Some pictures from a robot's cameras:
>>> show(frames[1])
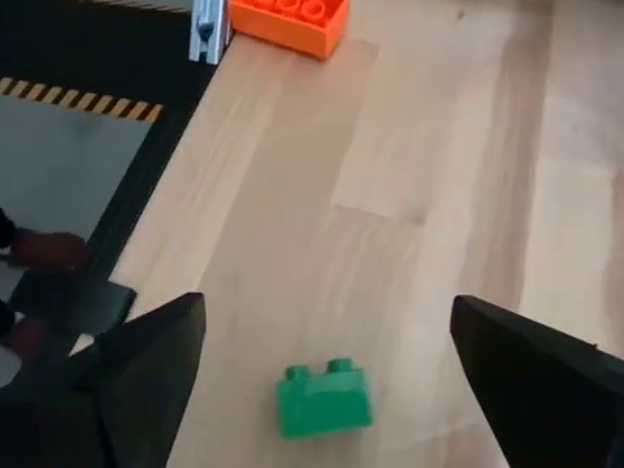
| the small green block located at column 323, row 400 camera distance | 14.4 centimeters |
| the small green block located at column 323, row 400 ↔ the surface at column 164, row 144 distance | 16.0 centimeters |
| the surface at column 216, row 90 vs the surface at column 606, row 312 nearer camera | The surface at column 606, row 312 |
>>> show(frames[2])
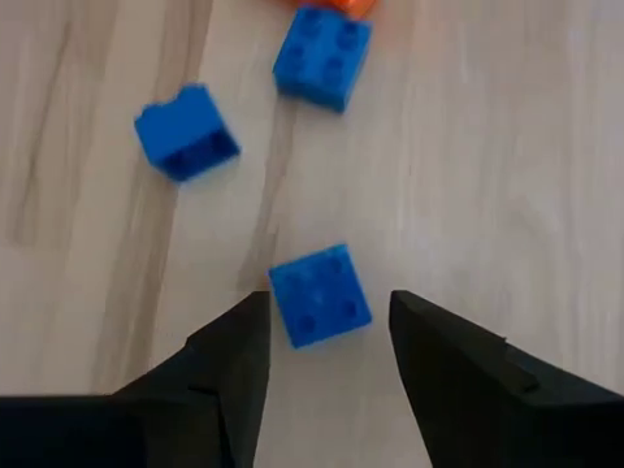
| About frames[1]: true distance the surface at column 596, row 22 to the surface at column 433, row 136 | 12.9 centimeters |
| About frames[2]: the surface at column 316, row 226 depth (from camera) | 18.1 centimeters |
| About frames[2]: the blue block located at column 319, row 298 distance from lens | 15.4 centimeters |
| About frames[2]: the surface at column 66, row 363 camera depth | 17.8 centimeters |
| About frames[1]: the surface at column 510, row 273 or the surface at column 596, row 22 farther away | The surface at column 596, row 22 |
